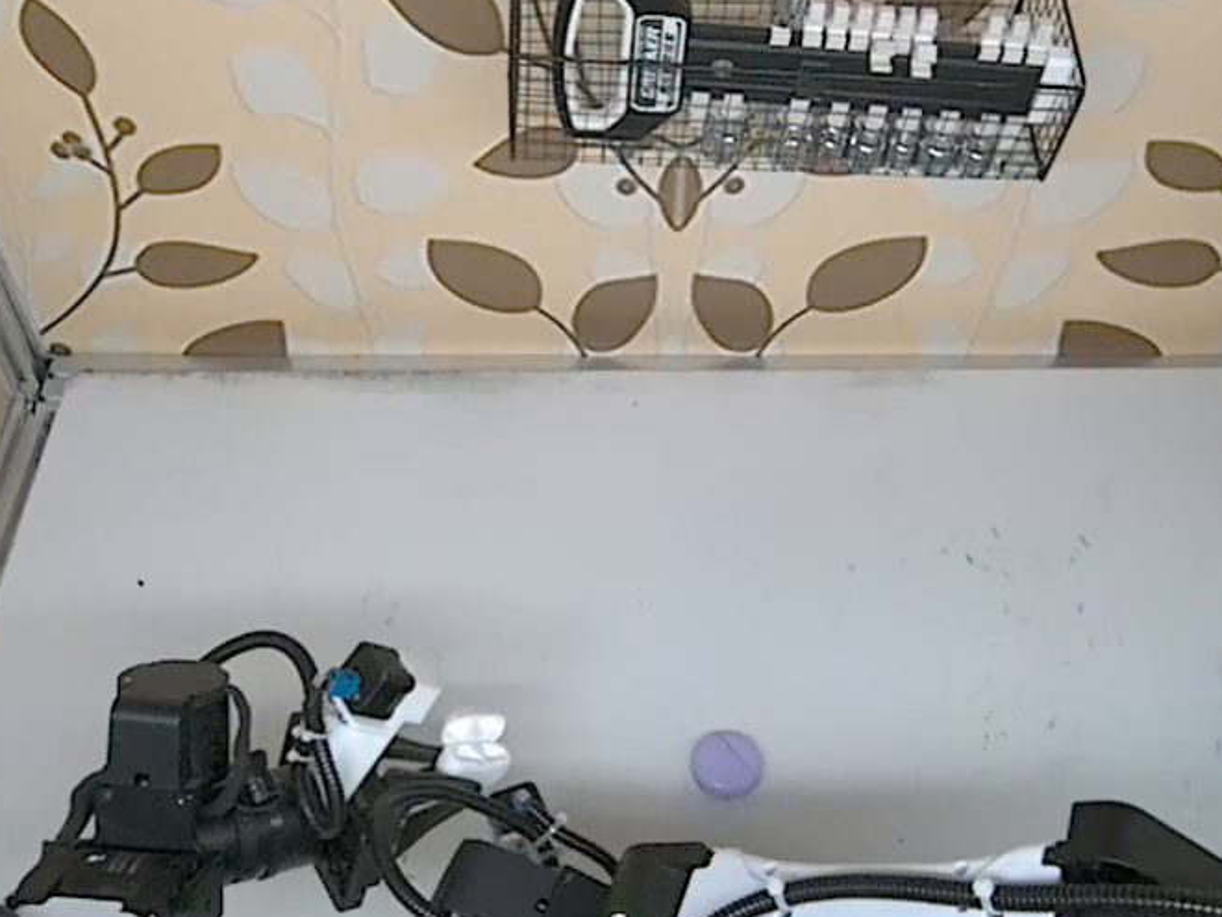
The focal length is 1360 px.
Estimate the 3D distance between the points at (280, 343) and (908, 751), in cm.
66.8
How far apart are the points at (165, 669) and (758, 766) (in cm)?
43.7
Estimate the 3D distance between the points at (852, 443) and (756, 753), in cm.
32.8
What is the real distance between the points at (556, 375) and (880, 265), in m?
0.301
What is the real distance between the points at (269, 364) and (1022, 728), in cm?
72.2
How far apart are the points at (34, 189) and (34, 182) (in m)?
0.006
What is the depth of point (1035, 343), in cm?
124.2
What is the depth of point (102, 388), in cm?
123.0
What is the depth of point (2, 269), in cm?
118.7
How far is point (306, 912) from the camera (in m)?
0.765
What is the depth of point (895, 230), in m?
1.168
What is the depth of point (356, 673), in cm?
71.7
